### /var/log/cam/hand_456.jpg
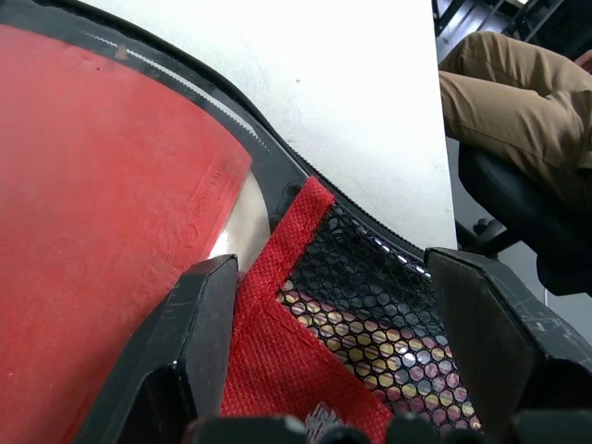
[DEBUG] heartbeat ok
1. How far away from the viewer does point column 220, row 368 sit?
approx. 3.0 in
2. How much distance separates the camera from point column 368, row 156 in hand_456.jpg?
approx. 6.8 in
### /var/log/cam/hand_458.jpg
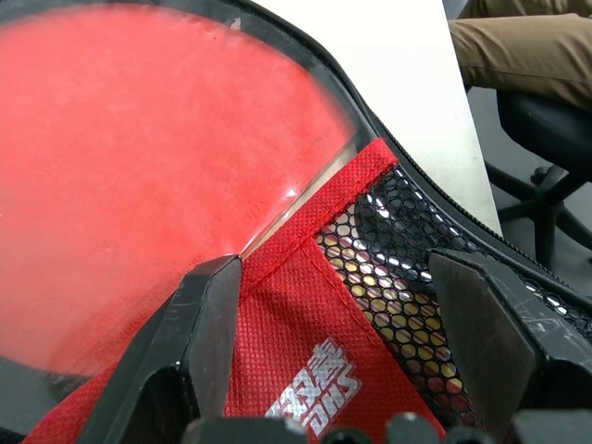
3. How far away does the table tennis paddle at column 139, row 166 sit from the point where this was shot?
approx. 4.7 in
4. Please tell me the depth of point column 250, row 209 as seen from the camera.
approx. 4.8 in
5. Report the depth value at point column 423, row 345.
approx. 4.1 in
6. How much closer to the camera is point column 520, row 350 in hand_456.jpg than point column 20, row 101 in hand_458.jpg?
2.2 in
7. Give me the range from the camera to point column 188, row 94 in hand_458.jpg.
approx. 5.3 in
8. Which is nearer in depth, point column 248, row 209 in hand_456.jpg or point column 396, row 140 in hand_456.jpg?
point column 248, row 209 in hand_456.jpg
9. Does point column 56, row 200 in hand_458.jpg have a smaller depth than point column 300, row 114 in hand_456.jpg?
yes
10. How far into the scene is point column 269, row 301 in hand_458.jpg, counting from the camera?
approx. 4.2 in
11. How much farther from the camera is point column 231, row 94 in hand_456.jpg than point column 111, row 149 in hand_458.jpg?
0.9 in
